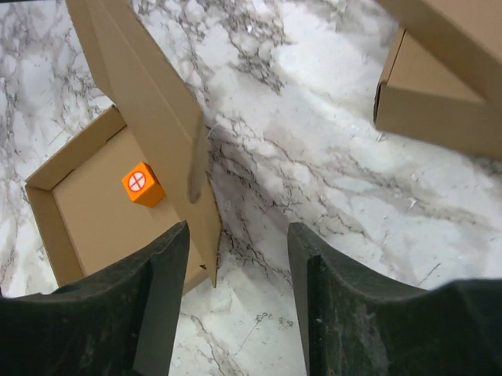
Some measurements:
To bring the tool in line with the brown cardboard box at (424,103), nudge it right.
